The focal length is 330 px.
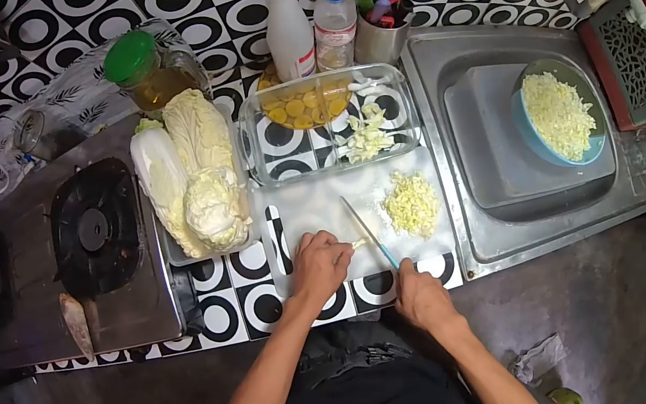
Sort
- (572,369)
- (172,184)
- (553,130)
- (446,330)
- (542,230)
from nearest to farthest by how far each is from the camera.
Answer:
1. (446,330)
2. (172,184)
3. (553,130)
4. (542,230)
5. (572,369)

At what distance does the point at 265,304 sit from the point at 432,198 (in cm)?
34.5

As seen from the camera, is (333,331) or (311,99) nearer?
(333,331)

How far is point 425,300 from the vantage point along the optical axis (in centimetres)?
41.7

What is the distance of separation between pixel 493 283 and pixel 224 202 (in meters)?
1.310

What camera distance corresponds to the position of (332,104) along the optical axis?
58.3cm

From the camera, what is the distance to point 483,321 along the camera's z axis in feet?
4.225

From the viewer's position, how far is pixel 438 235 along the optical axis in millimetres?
554

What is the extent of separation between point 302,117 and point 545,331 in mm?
1527

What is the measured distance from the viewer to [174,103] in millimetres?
449

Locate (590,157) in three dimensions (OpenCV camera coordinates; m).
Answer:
(0.483, -0.101, 0.454)

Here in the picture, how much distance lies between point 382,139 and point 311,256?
0.769 feet

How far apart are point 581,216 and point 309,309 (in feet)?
1.933

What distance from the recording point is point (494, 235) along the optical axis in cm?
54.6

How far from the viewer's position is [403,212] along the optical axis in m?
0.544

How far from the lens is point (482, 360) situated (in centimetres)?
34.4

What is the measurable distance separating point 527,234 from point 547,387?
4.322ft

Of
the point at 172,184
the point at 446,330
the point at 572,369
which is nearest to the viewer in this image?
the point at 446,330

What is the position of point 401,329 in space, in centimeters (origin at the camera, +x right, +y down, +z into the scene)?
(13.3, 21.8, 52.7)

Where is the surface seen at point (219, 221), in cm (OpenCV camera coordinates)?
(-13.1, 2.2, 40.2)

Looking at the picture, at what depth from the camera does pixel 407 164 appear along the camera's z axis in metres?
0.571

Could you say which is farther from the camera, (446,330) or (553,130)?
(553,130)
